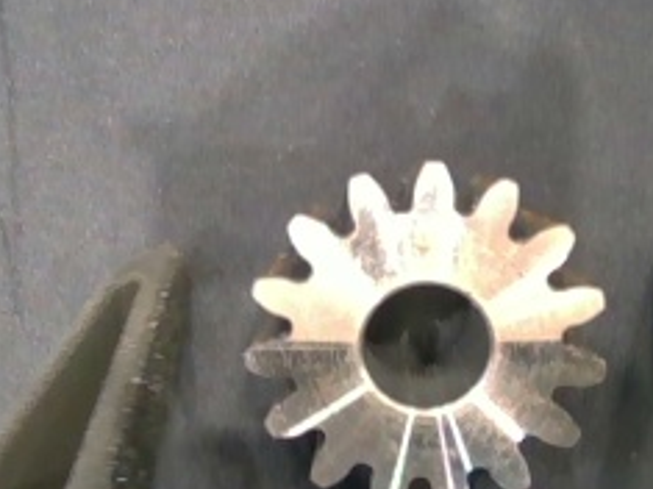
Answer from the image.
### Find which of point [634, 332] and point [76, 362] lies farther from the camera.
Of point [634, 332] and point [76, 362], the one with the larger depth is point [634, 332].

### How far does the camera sit from point [162, 320] in inches?
The distance from the camera to point [162, 320] is 4.2 inches.

### Between point [376, 429] and point [634, 332], what's the distance in inches?
From point [376, 429] to point [634, 332] it is 1.7 inches.

### Of point [648, 334] and point [376, 429], which sits deeper in the scene?
Of point [648, 334] and point [376, 429], the camera is farther from point [648, 334].

### Depth reading at point [409, 29] in inches?
In this image, the depth of point [409, 29] is roughly 4.9 inches.

